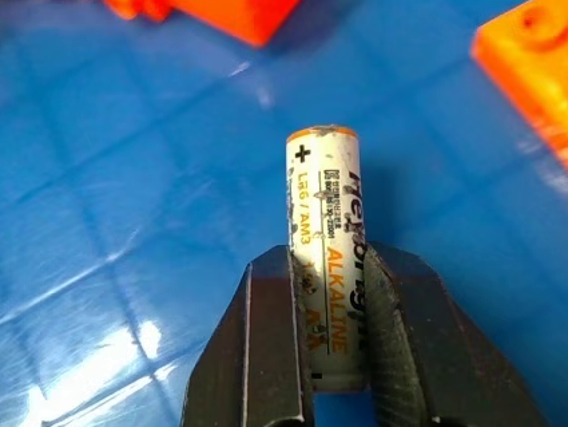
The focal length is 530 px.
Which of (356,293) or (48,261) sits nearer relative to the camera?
(356,293)

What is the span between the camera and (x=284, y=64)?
5.11 inches

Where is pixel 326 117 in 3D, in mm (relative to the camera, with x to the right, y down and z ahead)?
(10, -22, 124)

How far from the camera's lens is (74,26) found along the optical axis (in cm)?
14.3

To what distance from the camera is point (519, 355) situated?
10.2 centimetres

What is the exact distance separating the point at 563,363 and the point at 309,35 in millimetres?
90

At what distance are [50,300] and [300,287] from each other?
6.6 cm

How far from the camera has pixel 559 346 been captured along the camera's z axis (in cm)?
10.1

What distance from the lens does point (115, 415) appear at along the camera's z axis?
10.8 centimetres

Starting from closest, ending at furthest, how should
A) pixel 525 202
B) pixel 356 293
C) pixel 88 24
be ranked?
pixel 356 293, pixel 525 202, pixel 88 24

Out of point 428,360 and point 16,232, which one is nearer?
point 428,360

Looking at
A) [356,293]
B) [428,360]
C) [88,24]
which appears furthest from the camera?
[88,24]

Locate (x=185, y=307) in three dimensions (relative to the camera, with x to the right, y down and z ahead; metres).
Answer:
(-0.022, 0.020, 0.114)

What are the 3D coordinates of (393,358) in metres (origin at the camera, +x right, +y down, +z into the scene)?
(0.015, 0.020, 0.073)

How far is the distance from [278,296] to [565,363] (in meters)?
0.060

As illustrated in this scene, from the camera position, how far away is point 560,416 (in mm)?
97

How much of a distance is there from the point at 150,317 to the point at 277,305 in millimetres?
50

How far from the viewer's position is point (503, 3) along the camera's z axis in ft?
0.418

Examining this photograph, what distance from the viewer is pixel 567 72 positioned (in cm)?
10.8

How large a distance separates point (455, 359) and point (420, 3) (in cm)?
9.5

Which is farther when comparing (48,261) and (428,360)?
(48,261)

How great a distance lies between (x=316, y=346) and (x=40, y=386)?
0.065 m

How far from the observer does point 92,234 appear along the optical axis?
4.80 inches
